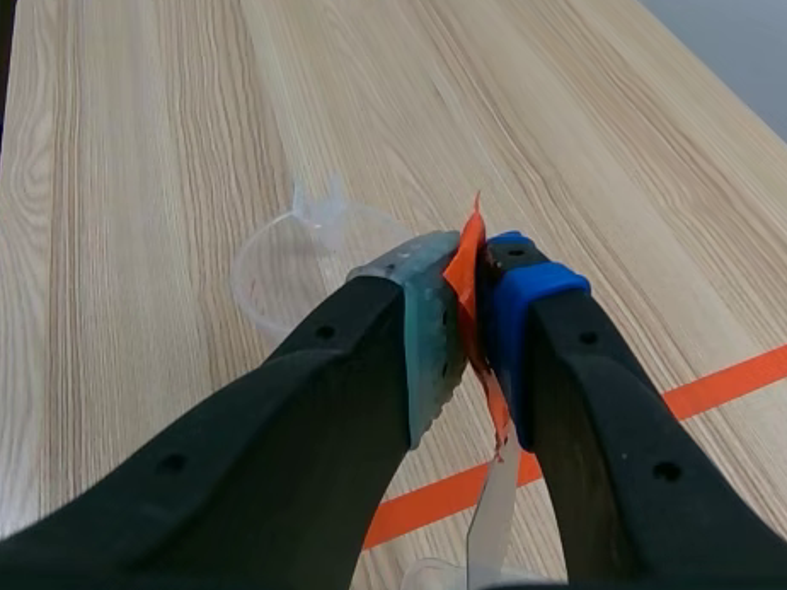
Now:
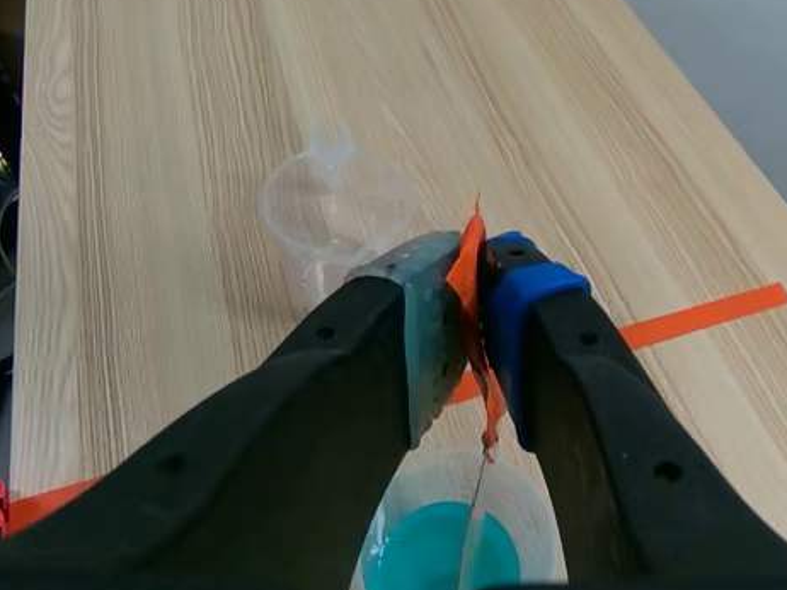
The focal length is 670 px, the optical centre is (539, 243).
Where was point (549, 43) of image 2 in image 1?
[568, 64]
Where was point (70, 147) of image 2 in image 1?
[45, 230]
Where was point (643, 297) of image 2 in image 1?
[703, 346]
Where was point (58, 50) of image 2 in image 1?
[38, 126]
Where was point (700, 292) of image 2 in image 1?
[772, 333]
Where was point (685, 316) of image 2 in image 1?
[757, 364]
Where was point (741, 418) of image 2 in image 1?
out of view
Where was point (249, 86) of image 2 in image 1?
[240, 144]
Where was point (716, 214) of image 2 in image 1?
[779, 237]
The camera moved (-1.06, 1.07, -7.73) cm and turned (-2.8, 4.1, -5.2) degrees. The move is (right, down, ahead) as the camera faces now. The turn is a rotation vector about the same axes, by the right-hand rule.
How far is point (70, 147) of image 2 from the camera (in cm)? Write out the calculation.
In image 1: (45, 230)
Lens distortion: too large to triangulate
Depth by eye ~ 51.2 cm
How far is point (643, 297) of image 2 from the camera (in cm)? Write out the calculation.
In image 1: (703, 346)
Lens distortion: small
With the camera's turn undone = (703, 346) rotated by (2.8, -4.1, 5.2) degrees = (644, 323)
Shift in y = 323 - 297 = 26 px
Pixels from centre = 323 - 243 = 80 px
Depth = (focal length * move down - pixels from centre * move ahead) / shift = (670 * 1.07 - 80 * (-7.73)) / 26 = (716.9 - (-618.4)) / 26 = 1335.3 / 26 = 51.4 cm
